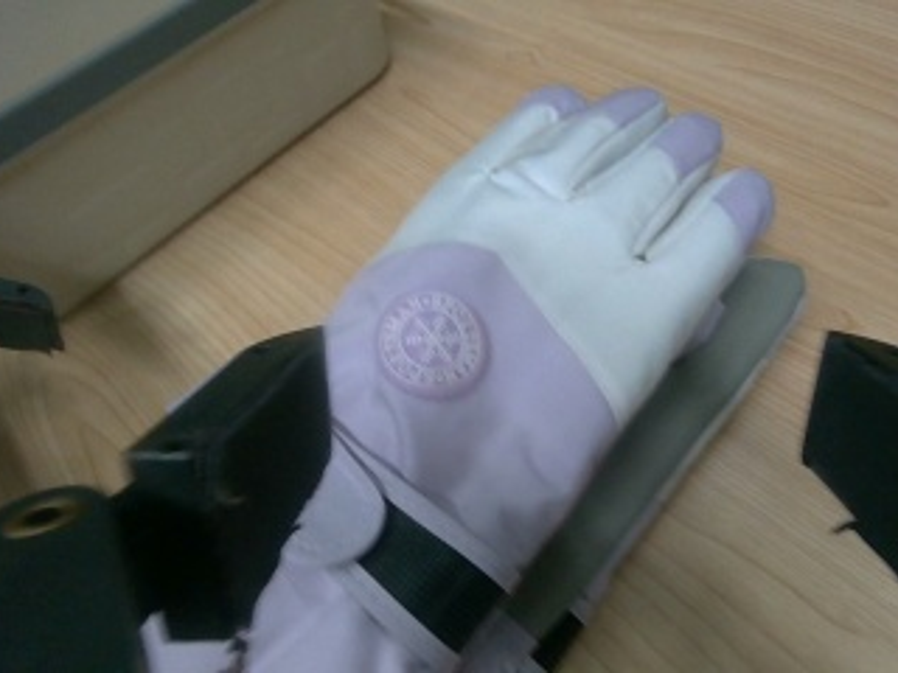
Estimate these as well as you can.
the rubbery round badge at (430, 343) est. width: 1.1 inches
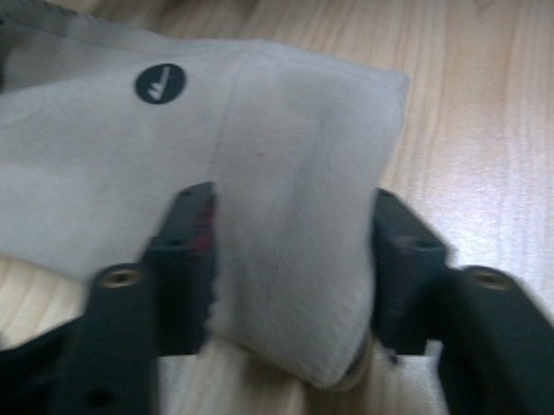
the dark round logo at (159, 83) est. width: 0.6 inches
